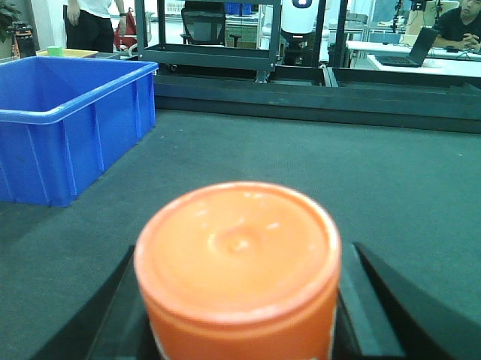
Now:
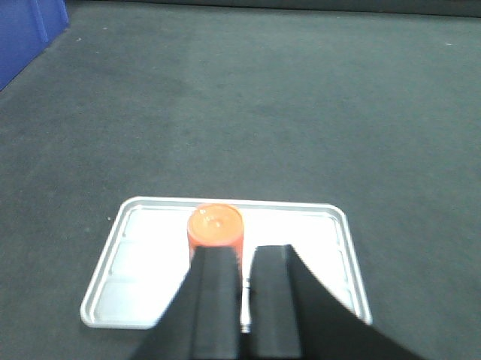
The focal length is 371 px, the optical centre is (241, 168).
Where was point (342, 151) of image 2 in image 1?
[364, 229]
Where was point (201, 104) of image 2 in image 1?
hidden
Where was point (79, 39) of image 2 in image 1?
[162, 137]
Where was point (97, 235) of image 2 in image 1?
hidden
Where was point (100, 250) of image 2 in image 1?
hidden
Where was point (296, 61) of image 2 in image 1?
[329, 161]
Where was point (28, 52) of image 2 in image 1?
[127, 144]
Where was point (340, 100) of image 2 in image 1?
[364, 192]
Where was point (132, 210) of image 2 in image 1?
hidden
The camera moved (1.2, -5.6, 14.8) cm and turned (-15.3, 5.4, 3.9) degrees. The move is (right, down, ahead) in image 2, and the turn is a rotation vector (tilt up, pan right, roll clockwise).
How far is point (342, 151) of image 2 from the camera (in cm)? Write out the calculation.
Match in image 1: (364, 229)
Lens distortion: small
With the camera's turn undone = (364, 229) rotated by (15.3, -5.4, -3.9) degrees = (326, 122)
Disparity in y = 122 − 151 = -29 px
Pixels from centre = 122 − 168 = -46 px
Depth = (focal length × move down − pixels from centre × move ahead) ÷ disparity = (371 × (-5.6) − (-46) × 14.8) ÷ (-29) = (-2077.6 − (-680.8)) ÷ (-29) = -1396.8 ÷ (-29) = 48.2 cm
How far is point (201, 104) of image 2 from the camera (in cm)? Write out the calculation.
Match in image 1: hidden, so can't triangulate
Depth by eye ≈ 56.2 cm
